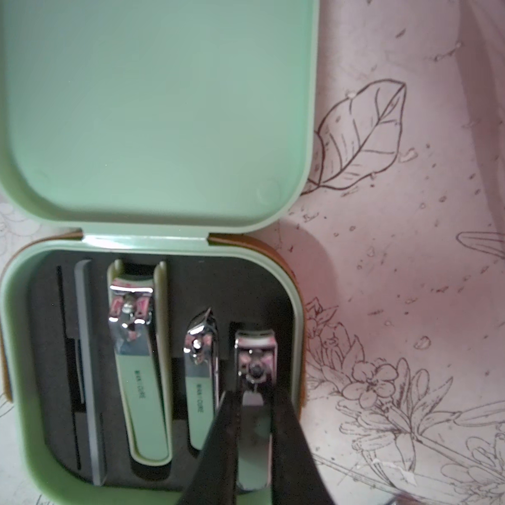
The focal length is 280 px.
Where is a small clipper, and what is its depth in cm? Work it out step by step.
Pixel: (202, 332)
Edge pixels: (185, 379), (218, 378)
Span in the image = √((218 - 185)² + (379 - 378)²) = 33 px
Actual span ≈ 1.2 cm
Distance from the camera = focal length × actual span / span in the image = 280 × 1.2 / 33 = 10.2 cm
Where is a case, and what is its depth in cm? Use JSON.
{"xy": [149, 102], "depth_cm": 10.1}
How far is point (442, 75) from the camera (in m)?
0.099
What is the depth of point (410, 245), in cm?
11.0
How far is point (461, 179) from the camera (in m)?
0.105
